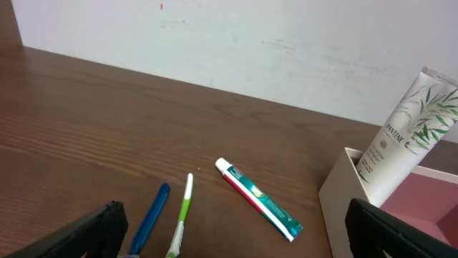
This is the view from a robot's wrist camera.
- If the photo is flipped horizontally, on which side of the tube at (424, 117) would the white cap at (222, 164) appear: right or left?
= right
- If you crop this photo from the top edge downward, is the white cap at (222, 164) the last of the two to be cut away, compared with the tube?
= yes
- If this photo were mirrored left-to-right, would the tube then appear to the left of the white cap at (222, 164)?
= yes
- Suppose the white cap at (222, 164) and the tube were shifted, keeping their distances from the camera, so it looked straight through both. Which would be in front, the white cap at (222, 164) or the tube?
= the tube
